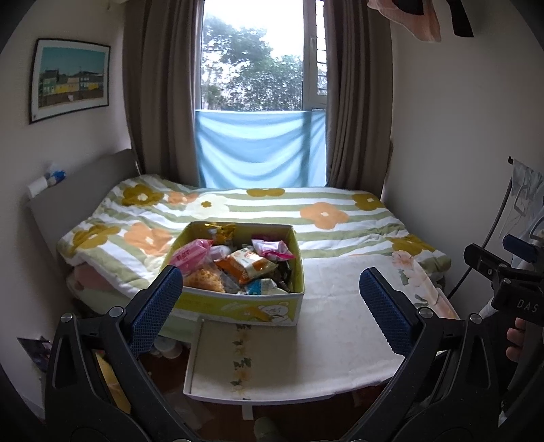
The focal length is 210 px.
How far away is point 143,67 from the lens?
1.10 m

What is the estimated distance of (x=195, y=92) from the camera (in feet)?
4.71

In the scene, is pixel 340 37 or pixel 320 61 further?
pixel 320 61

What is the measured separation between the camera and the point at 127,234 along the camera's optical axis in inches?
32.72

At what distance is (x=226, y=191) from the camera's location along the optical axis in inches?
58.01

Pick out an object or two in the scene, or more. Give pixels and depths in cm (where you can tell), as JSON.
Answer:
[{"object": "pink packet", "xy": [189, 255], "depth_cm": 40.4}, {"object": "orange packet", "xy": [245, 267], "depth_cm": 43.4}, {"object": "white floral-cloth table", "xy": [306, 356], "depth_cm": 35.1}, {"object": "yellow-green cardboard box", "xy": [237, 309], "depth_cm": 37.9}, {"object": "headboard shelf", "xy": [47, 192]}, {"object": "flowered striped quilt", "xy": [272, 211], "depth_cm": 128.0}]

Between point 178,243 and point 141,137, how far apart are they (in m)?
1.34

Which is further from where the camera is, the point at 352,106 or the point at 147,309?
the point at 352,106

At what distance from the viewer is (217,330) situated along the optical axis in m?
0.40

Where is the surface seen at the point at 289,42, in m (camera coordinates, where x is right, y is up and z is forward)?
(0.148, 1.347, 1.320)

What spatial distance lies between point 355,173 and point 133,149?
6.112 feet

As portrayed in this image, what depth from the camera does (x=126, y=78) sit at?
1.12 m

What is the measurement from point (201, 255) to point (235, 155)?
56.06 inches

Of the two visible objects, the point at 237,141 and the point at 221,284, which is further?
the point at 237,141

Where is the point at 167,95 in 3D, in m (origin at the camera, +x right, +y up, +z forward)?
(-0.829, 0.881, 1.339)

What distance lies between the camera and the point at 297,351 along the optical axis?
1.192 ft

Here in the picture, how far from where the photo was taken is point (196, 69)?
4.344 feet

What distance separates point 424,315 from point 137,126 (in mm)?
1849
